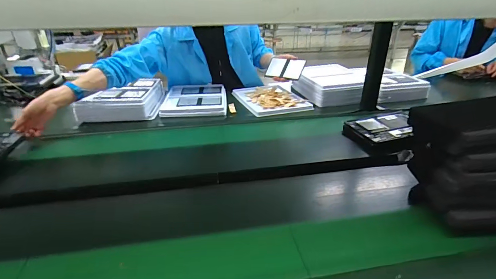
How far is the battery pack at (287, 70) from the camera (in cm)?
124.1
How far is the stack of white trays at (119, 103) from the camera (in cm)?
115.3
